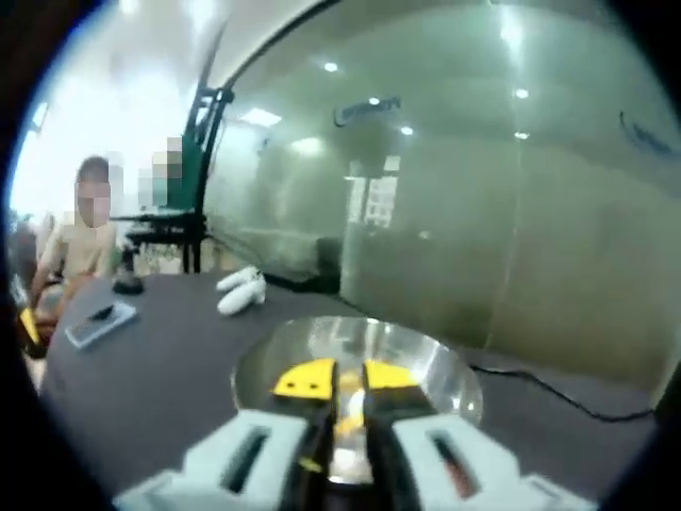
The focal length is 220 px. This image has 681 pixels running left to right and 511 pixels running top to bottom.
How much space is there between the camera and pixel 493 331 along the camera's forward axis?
0.36 metres

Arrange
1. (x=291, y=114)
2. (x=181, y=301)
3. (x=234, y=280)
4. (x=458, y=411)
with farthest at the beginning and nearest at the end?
(x=291, y=114) > (x=234, y=280) > (x=181, y=301) > (x=458, y=411)

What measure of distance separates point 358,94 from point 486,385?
758mm

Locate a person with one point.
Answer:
(80, 240)

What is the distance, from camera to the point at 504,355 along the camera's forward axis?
330mm

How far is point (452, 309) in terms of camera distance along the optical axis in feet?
1.39

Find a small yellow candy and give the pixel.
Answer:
[348, 423]

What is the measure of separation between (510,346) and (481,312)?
9.9 cm

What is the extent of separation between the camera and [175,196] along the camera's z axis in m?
0.55

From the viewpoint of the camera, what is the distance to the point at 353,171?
1.872ft

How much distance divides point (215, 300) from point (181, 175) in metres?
0.47

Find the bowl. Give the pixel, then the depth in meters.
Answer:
(420, 360), 0.208 meters

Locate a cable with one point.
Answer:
(552, 390)

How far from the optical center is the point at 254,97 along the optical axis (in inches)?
39.02

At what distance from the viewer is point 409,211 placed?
481 mm

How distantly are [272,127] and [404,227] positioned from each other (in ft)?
2.54

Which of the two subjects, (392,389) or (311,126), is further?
(311,126)

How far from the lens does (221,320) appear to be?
350 millimetres

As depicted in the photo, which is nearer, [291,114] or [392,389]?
[392,389]

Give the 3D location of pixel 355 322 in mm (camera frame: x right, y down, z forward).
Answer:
(7, 73, 250)

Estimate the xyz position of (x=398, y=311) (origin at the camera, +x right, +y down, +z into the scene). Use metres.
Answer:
(0.116, 0.126, 0.517)
